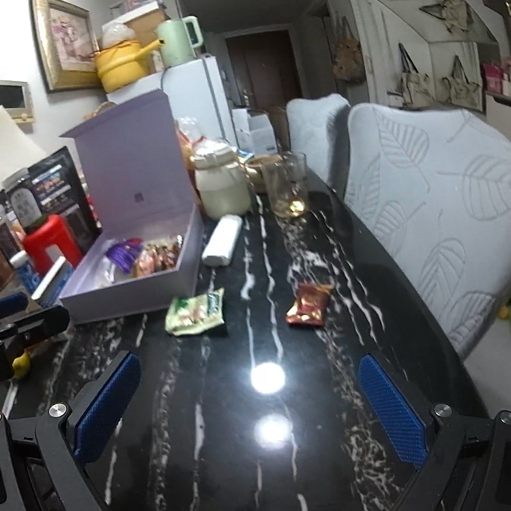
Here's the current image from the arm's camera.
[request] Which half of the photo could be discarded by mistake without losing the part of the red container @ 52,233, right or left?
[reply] Right
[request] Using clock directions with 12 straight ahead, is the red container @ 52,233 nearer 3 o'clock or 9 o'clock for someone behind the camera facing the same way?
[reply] 9 o'clock
